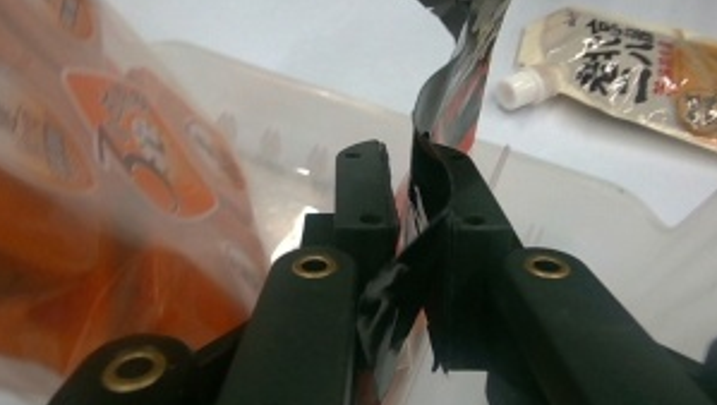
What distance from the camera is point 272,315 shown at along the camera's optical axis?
2.59 inches

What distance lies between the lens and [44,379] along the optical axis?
0.326ft

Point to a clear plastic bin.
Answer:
(624, 231)

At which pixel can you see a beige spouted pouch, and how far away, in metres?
(684, 82), 0.260 metres

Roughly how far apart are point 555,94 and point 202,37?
0.20 metres

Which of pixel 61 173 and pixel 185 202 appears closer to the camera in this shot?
pixel 61 173

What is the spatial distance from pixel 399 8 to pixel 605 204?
0.19 metres

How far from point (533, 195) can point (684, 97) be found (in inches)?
4.81

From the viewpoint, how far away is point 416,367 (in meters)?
0.20

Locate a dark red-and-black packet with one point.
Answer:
(466, 46)

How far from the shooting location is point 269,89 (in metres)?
0.22

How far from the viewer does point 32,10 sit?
0.423ft

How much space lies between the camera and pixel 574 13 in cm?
30.2

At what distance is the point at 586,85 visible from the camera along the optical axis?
267 millimetres

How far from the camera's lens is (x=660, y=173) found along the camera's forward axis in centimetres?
25.0

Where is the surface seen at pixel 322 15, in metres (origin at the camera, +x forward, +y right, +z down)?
(0.320, -0.022, -0.115)

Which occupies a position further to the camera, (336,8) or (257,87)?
(336,8)

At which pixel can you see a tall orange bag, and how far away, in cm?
(37, 154), 9.9 cm

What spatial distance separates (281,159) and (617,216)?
14.7 centimetres

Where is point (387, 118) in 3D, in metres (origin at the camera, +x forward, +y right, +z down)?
(0.205, 0.011, -0.033)

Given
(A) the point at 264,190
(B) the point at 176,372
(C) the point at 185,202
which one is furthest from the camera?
(A) the point at 264,190
